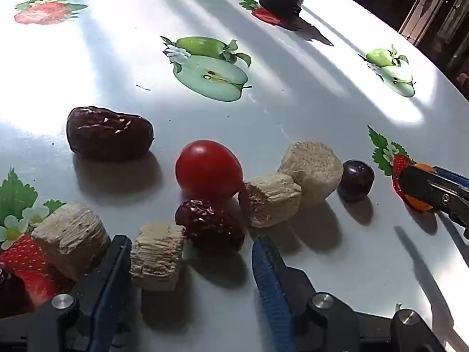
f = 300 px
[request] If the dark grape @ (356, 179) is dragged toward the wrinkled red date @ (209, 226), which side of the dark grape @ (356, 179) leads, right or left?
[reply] Left
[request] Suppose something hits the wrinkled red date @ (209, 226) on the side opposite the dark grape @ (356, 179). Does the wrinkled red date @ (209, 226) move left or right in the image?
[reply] Right
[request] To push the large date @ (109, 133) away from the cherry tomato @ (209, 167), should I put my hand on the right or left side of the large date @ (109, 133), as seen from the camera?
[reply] Right
